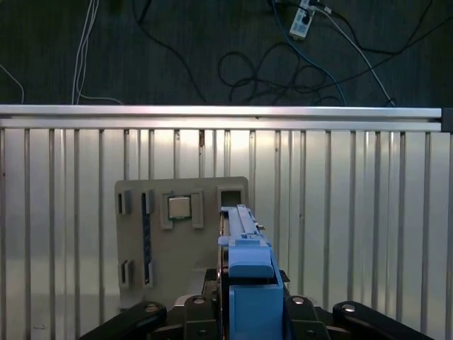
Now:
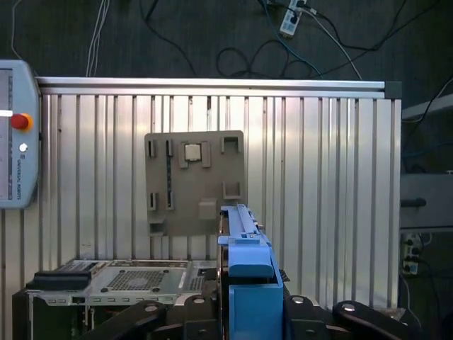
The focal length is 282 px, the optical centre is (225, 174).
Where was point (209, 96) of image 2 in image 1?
[202, 130]
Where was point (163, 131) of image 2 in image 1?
[140, 176]
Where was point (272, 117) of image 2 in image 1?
[288, 157]
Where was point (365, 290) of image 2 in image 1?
out of view
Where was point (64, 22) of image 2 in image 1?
[49, 25]
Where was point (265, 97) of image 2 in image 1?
[277, 130]
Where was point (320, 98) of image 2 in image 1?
[352, 131]
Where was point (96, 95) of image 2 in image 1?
[51, 129]
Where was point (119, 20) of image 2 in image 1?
[109, 22]
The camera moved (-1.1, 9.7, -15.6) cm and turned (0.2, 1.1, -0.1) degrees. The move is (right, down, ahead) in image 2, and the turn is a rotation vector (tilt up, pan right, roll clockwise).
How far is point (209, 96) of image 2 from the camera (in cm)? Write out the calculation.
In image 1: (202, 130)
Lens distortion: small
Without the rotation = (202, 130) rotated by (-0.2, -1.1, 0.1) degrees = (197, 131)
Parallax in y = 131 - 96 = 35 px
Pixels from centre = 131 - 174 = -43 px
Depth = (focal length * move down - pixels from centre * move ahead) / parallax = (282 * 9.7 - (-43) * (-15.6)) / 35 = (2735.4 - 670.8) / 35 = 2064.6 / 35 = 59.0 cm
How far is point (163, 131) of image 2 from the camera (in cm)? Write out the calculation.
In image 1: (140, 176)
Lens distortion: small
Without the rotation = (140, 176) rotated by (-0.2, -1.1, 0.1) degrees = (134, 177)
Parallax in y = 177 - 131 = 46 px
Pixels from centre = 177 - 174 = 3 px
Depth = (focal length * move down - pixels from centre * move ahead) / parallax = (282 * 9.7 - 3 * (-15.6)) / 46 = (2735.4 - (-46.8)) / 46 = 2782.2 / 46 = 60.5 cm
